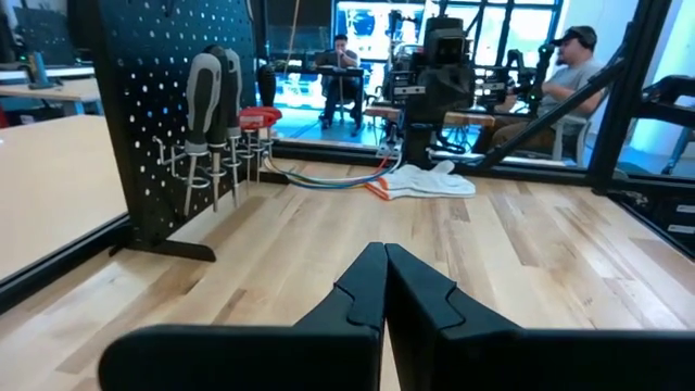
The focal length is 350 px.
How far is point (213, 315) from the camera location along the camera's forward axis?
28.9 cm

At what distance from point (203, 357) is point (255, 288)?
0.30 metres

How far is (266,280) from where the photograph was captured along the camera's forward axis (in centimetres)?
33.1

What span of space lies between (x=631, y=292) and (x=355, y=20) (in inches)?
142.05

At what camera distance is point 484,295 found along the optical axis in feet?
1.11

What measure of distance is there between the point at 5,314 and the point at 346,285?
0.37 m

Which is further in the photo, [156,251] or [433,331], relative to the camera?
[156,251]

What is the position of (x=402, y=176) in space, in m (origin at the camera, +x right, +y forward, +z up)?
(0.086, 0.592, 0.037)

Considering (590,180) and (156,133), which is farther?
(590,180)

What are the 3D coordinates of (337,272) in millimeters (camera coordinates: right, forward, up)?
(-14, 359, -75)

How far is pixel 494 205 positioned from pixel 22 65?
319.5cm

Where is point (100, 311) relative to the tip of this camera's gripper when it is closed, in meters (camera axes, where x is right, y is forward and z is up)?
(-0.226, 0.190, -0.078)

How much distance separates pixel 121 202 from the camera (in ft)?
1.57

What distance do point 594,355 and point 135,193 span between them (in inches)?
16.07

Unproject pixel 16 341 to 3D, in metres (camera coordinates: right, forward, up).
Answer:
(-0.259, 0.270, -0.111)

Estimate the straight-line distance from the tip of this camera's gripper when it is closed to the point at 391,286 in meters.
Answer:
0.03

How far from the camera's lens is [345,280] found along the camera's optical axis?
78mm

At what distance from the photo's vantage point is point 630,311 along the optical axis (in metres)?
0.33

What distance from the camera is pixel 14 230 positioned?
0.40 meters

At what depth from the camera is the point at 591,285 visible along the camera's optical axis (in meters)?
0.36

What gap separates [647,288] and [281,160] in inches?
21.60

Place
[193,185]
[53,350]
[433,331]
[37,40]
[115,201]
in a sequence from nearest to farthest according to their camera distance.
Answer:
[433,331] < [53,350] < [193,185] < [115,201] < [37,40]

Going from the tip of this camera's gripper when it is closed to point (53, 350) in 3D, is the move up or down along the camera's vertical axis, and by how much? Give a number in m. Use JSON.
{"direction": "down", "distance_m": 0.096}

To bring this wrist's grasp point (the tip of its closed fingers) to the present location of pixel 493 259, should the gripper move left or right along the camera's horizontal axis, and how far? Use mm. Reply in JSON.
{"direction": "right", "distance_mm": 150}

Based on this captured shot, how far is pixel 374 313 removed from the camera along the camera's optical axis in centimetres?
6.4

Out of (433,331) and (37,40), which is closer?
(433,331)

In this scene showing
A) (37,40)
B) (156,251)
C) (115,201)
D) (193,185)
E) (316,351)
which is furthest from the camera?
(37,40)
